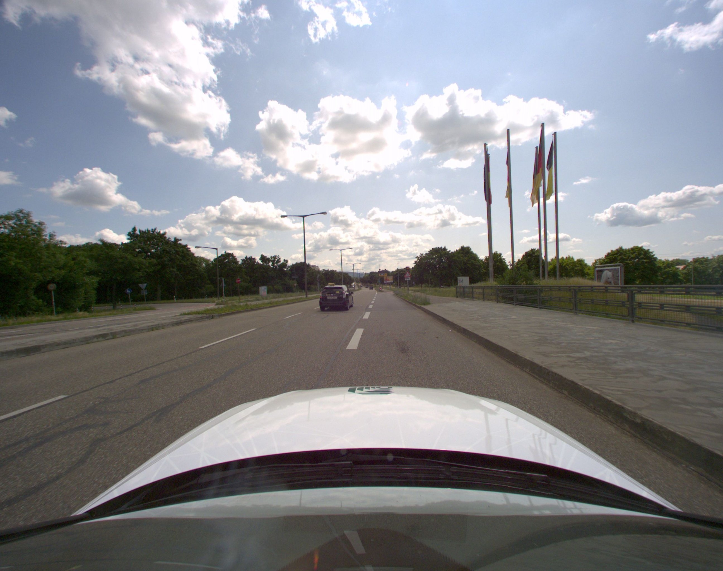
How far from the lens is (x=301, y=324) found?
10421 millimetres

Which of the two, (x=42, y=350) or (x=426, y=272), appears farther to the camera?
(x=426, y=272)

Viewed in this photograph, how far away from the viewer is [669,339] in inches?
217

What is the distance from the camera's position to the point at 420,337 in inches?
307

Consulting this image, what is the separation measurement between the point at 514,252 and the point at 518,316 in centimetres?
2679

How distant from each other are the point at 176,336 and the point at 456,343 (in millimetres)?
8310

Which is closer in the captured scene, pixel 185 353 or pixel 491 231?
pixel 185 353

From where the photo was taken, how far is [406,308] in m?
17.3

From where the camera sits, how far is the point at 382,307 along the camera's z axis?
18.1 meters

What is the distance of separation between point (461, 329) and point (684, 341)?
4559mm

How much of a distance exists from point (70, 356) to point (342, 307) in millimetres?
11394

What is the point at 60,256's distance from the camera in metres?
22.3

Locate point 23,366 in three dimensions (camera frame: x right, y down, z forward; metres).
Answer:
(-6.70, 1.60, 5.28)

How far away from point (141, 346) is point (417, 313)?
1117cm

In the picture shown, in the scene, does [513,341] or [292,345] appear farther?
[292,345]

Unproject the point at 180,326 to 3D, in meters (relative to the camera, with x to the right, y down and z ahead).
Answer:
(-7.08, 1.61, 10.29)

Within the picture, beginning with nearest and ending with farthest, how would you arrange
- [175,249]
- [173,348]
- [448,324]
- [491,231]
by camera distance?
[173,348] → [448,324] → [491,231] → [175,249]

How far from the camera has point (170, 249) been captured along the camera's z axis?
51579 mm

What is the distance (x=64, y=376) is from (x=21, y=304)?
26290 millimetres

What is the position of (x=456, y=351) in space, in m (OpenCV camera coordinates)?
(2.03, 1.51, 6.09)

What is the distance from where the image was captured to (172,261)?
52.9 m

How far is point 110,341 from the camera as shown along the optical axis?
24.8 feet

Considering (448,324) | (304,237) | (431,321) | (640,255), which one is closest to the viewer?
(448,324)
